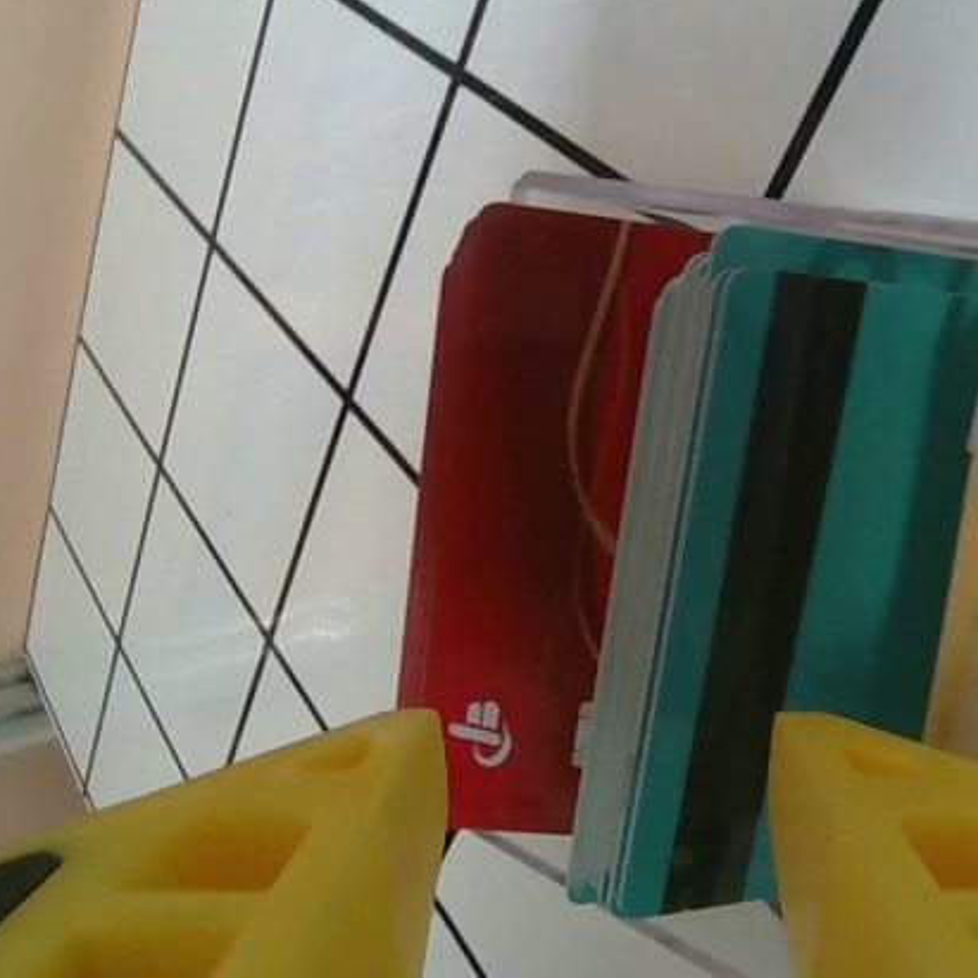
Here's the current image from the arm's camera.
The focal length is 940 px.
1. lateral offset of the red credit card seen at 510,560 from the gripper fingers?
left 0.013 meters
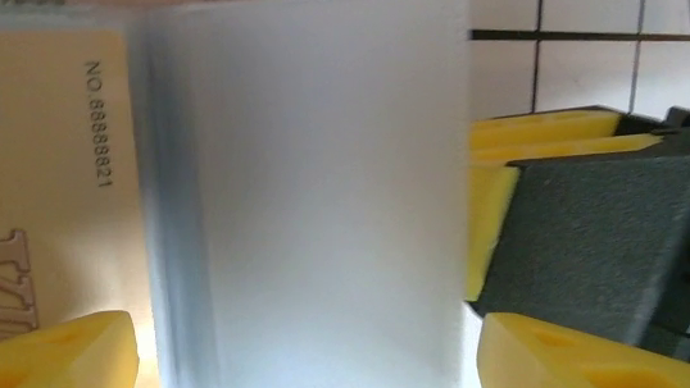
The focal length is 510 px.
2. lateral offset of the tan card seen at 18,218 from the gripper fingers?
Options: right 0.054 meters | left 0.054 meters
left 0.054 meters
